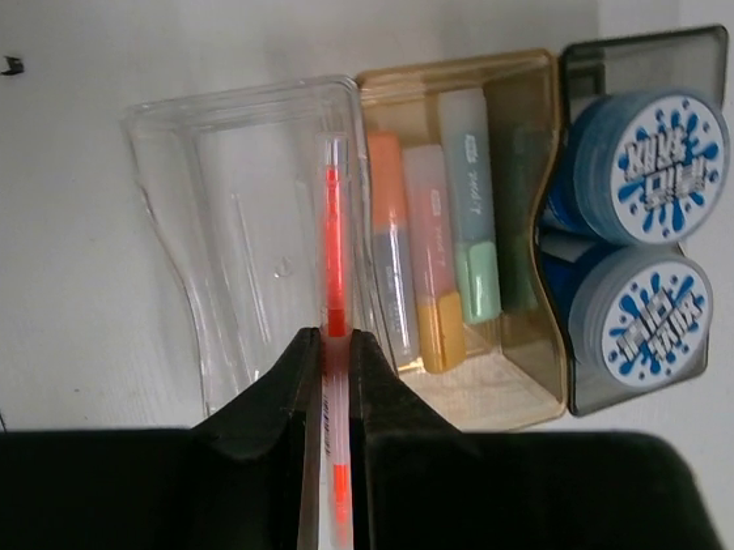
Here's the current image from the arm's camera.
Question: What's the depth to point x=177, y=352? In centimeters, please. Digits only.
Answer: 26

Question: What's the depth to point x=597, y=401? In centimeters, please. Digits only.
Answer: 23

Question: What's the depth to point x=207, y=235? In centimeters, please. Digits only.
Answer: 25

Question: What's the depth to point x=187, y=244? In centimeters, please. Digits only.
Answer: 25

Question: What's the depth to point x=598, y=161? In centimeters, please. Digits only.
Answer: 20

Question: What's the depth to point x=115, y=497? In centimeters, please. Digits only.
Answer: 3

